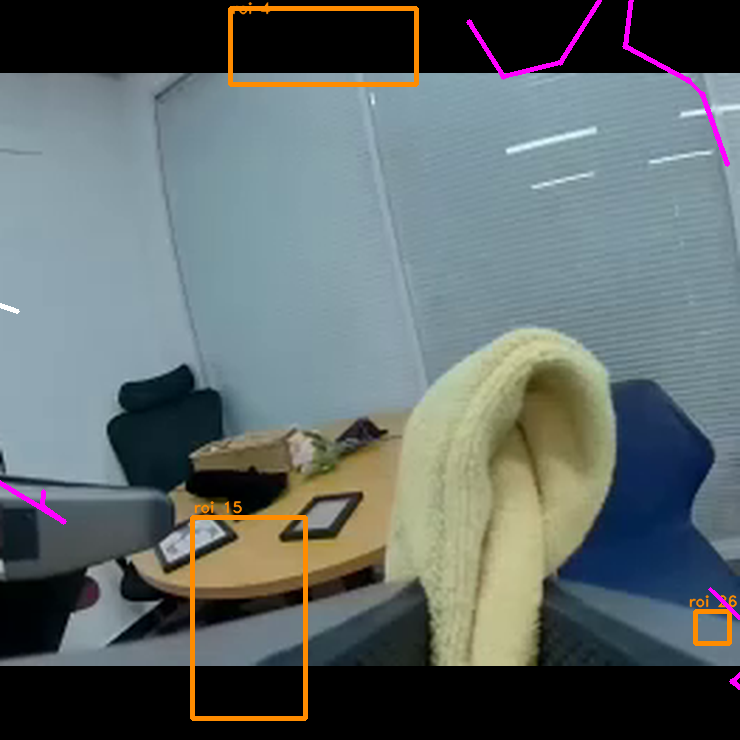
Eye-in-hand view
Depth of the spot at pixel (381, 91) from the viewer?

131.3 cm

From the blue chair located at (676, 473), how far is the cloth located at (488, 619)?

98.2 cm

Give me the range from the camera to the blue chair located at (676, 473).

79.0 cm

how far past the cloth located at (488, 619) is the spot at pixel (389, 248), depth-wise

132.8 cm

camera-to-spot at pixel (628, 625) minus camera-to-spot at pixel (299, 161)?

-145.6 cm

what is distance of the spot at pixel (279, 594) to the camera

64.0 cm

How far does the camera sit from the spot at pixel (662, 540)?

79.7 cm

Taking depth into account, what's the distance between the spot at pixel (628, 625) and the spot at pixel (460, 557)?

3.9 cm

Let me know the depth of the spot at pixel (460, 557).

9.1 cm

